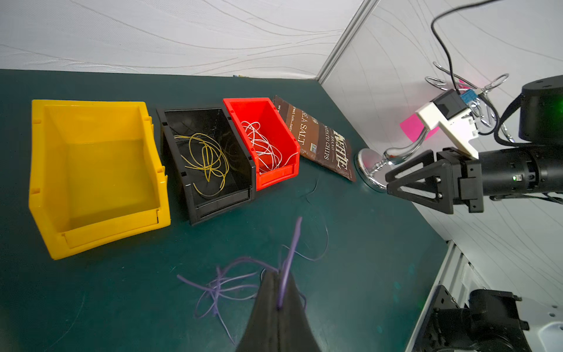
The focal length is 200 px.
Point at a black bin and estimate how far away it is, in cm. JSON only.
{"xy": [210, 121], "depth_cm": 39.4}
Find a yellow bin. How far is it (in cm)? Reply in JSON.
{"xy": [98, 196], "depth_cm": 28.6}
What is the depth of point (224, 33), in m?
0.494
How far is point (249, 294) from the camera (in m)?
0.309
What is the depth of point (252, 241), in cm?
35.3
